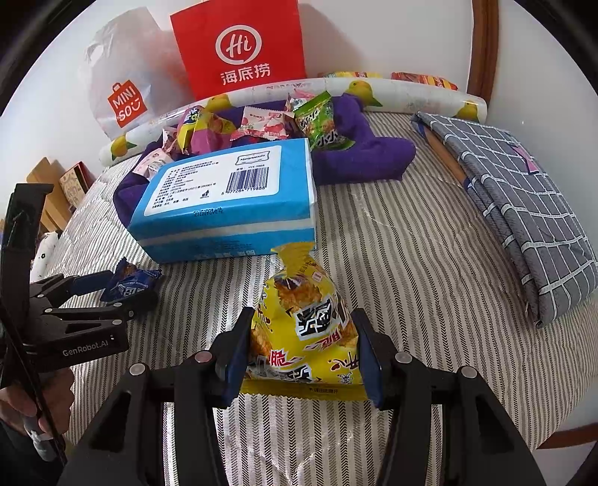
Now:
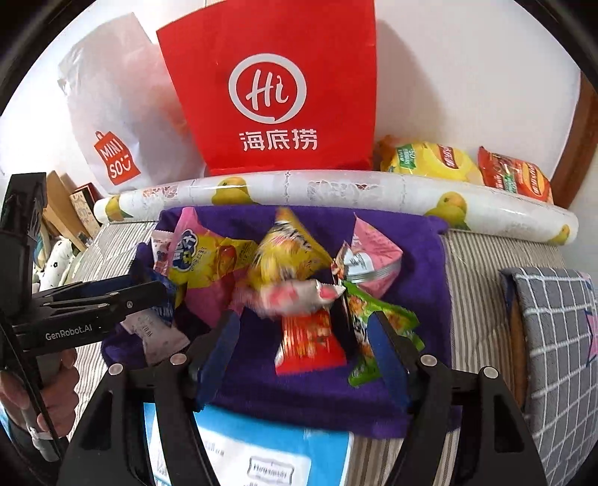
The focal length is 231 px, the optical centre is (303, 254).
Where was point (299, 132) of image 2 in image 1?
[258, 66]
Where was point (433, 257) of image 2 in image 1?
[350, 107]
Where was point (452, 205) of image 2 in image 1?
[360, 86]
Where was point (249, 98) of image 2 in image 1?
[227, 51]
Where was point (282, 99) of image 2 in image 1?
[248, 49]
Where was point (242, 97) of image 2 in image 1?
[223, 50]
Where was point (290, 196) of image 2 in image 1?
[256, 96]
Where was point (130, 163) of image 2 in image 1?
[140, 104]
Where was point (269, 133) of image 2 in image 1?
[240, 70]
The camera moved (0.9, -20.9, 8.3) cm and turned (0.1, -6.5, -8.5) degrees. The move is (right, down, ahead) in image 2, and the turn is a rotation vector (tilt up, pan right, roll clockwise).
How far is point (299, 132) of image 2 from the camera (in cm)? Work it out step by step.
Match in image 1: (258, 66)
Lens distortion: too large to triangulate
Depth ≈ 22.7 cm
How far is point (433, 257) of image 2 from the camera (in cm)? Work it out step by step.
Match in image 1: (350, 107)
Lens distortion: too large to triangulate
Depth ≈ 19.6 cm
